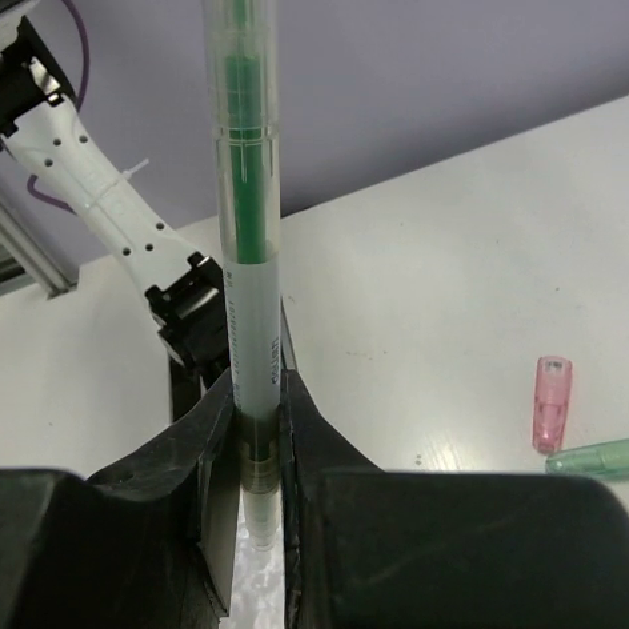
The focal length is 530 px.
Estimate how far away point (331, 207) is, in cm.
69.8
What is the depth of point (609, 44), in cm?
67.5
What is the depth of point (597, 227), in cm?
53.6
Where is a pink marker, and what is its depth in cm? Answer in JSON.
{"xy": [553, 387], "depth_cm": 42.5}
